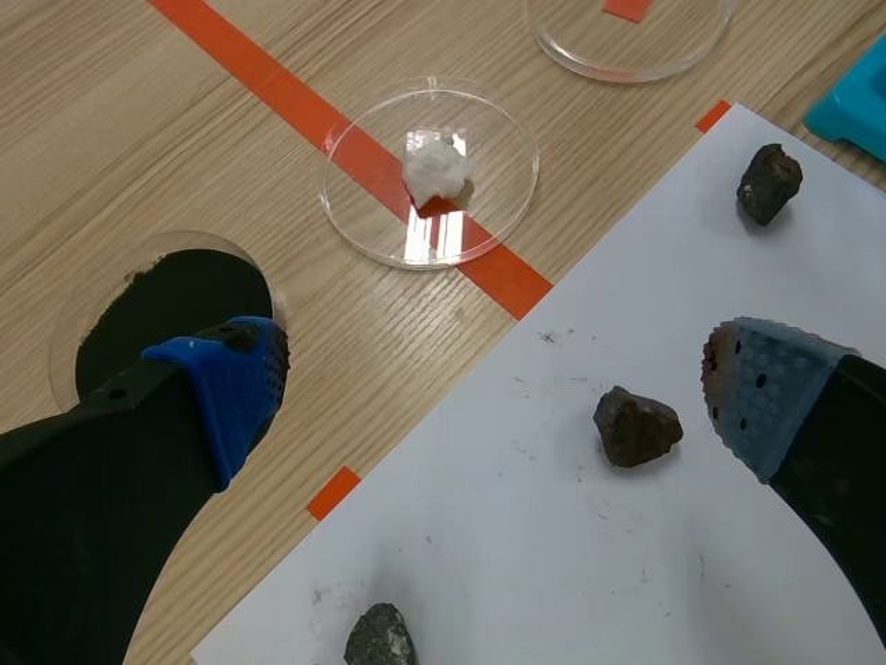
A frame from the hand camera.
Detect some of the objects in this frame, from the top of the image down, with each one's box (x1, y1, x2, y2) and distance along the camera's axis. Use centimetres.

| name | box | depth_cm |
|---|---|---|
| clear petri dish | [526, 0, 736, 83] | 24.9 |
| clear petri dish | [320, 76, 539, 269] | 22.8 |
| white paper sheet | [194, 107, 886, 665] | 17.9 |
| brown rock | [736, 144, 803, 227] | 19.4 |
| clear petri dish | [48, 231, 285, 411] | 22.2 |
| black powder | [75, 249, 273, 399] | 21.7 |
| blue plastic object | [143, 317, 289, 490] | 9.8 |
| brown rock | [594, 385, 682, 468] | 16.8 |

